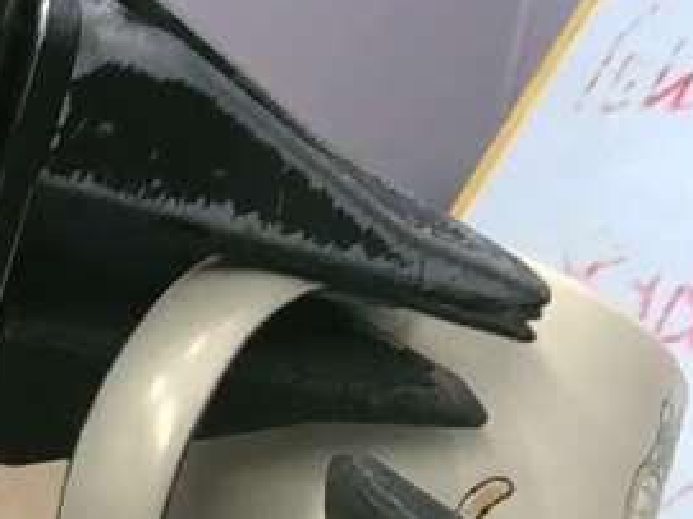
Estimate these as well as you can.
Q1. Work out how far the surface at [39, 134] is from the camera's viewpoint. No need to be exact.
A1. 13 centimetres from the camera.

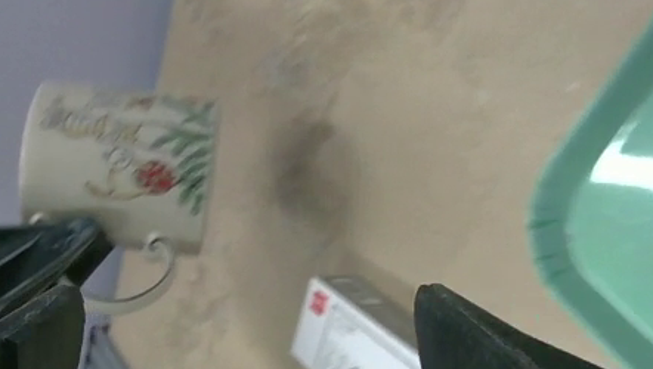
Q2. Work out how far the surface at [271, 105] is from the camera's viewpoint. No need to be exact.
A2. 50 centimetres from the camera.

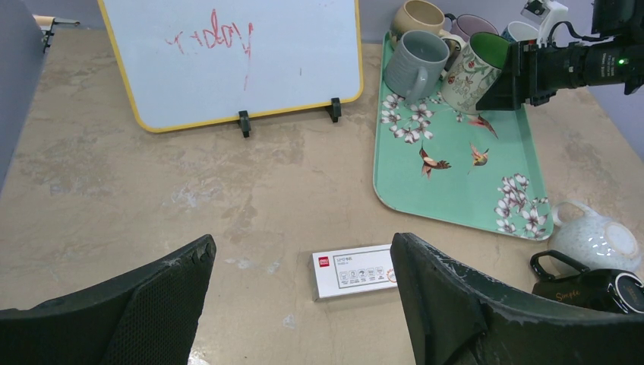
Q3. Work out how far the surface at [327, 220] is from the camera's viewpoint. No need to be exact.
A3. 47 centimetres from the camera.

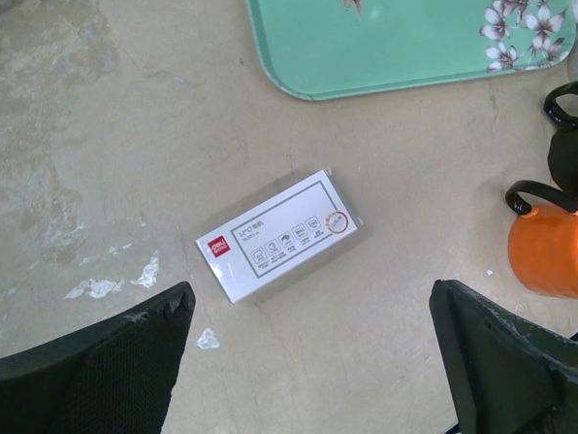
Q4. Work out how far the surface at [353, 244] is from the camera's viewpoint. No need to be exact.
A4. 36 centimetres from the camera.

